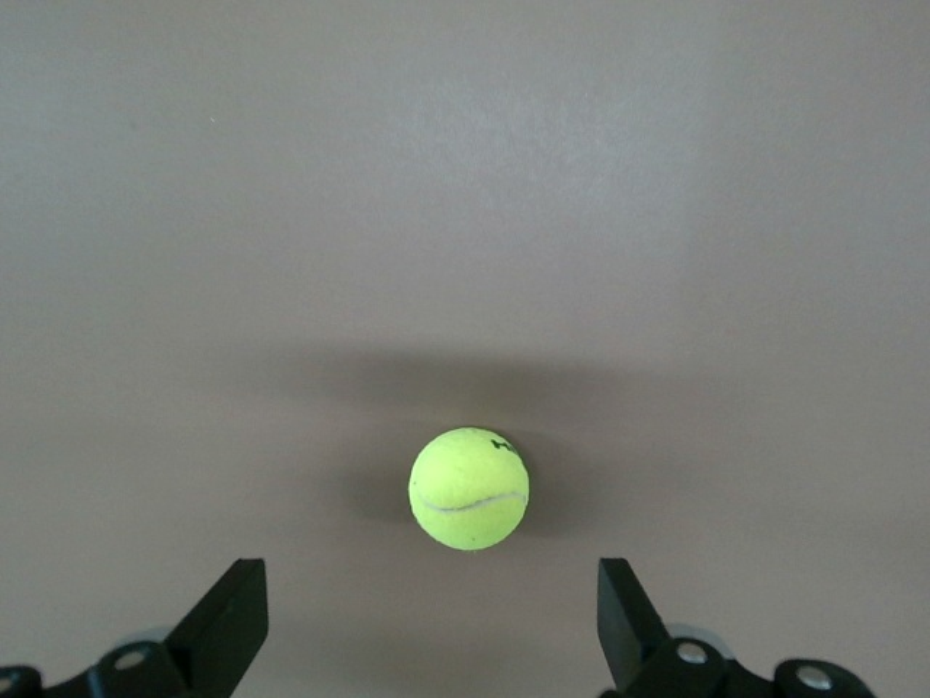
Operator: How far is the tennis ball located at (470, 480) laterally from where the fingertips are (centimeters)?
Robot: Right 1.0 centimeters
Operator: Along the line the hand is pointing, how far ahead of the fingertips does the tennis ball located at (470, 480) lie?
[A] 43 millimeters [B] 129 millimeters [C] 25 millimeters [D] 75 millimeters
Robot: [B]
